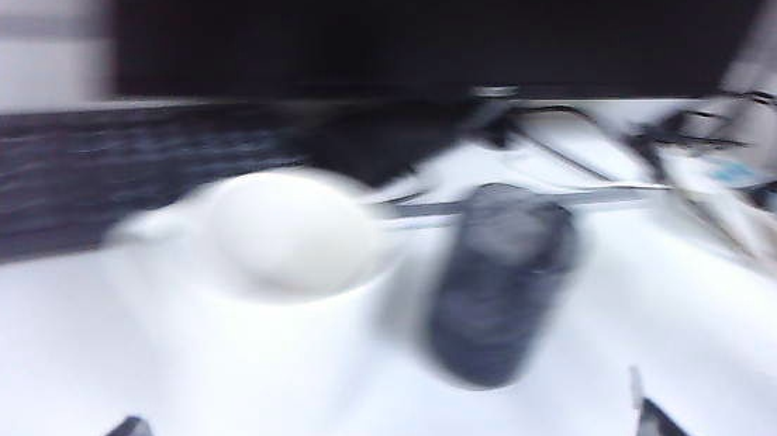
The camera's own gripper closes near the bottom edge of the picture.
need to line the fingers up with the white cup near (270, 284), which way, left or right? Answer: left
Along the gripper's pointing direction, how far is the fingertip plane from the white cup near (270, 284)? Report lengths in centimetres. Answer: 18.6
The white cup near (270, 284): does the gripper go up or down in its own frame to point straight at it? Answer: down
